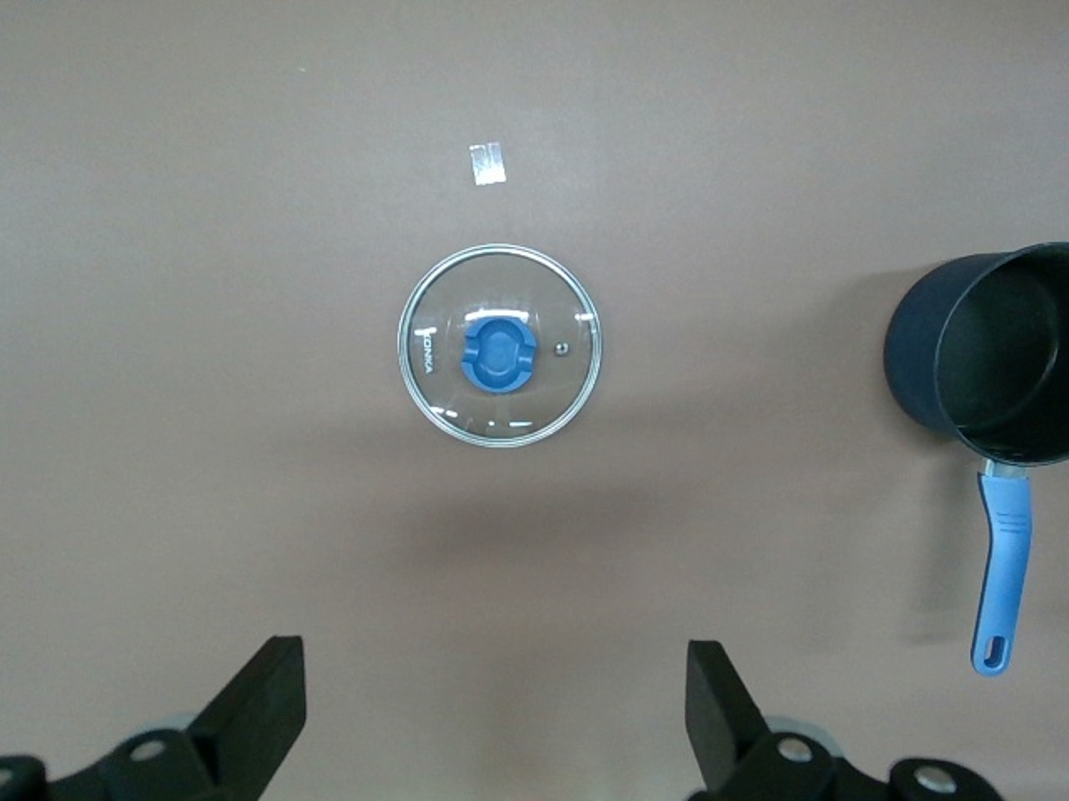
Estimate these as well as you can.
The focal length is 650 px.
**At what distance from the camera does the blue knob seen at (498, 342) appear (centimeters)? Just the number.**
49.7

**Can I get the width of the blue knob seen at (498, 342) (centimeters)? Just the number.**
5.3

